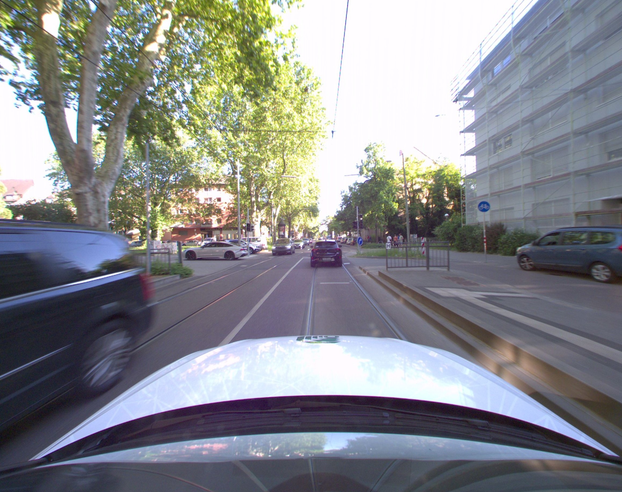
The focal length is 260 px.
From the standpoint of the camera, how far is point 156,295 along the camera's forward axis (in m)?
3.60

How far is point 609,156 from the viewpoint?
1233cm

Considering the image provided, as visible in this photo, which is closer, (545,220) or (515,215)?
(545,220)

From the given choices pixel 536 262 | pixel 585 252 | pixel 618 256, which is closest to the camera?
pixel 618 256

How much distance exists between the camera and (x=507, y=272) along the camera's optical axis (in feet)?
31.0

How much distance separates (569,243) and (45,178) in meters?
58.1

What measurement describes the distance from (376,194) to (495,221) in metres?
18.1

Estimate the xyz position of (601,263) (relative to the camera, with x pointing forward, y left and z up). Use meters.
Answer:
(7.56, -8.51, -0.49)

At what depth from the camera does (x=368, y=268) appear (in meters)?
11.3

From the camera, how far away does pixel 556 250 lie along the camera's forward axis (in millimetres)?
8949

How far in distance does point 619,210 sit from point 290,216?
65.8 m

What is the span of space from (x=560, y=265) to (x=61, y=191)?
60757 millimetres

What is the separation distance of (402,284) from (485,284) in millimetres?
2255

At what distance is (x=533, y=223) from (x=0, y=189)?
5388cm

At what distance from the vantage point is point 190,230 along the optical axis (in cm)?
6871

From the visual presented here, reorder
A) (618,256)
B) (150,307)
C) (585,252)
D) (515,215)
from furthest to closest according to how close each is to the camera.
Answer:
(515,215)
(585,252)
(618,256)
(150,307)

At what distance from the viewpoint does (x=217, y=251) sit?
784 inches

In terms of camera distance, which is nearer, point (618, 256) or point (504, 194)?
point (618, 256)

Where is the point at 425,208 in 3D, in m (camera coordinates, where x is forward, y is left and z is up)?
(41.39, -18.25, 5.99)

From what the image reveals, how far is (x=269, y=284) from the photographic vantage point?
29.0ft

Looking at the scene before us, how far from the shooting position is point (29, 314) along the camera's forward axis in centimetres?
199

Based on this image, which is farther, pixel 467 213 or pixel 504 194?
pixel 467 213

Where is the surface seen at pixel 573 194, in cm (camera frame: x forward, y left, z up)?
(1271, -1299, 253)
